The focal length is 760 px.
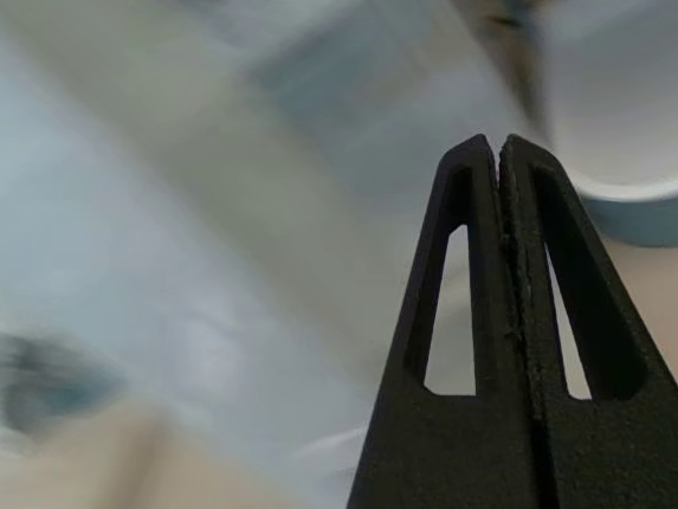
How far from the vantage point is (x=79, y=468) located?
87.2 centimetres

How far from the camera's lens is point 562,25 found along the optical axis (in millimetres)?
770

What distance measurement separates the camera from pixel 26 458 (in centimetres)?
96.1

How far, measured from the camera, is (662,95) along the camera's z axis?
64.5 centimetres

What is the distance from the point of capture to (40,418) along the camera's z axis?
97.0cm

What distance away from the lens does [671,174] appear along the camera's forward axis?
57.4 centimetres

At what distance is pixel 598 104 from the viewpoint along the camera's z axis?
68.0 centimetres

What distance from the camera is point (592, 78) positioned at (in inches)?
27.95

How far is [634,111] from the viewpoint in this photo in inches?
25.63
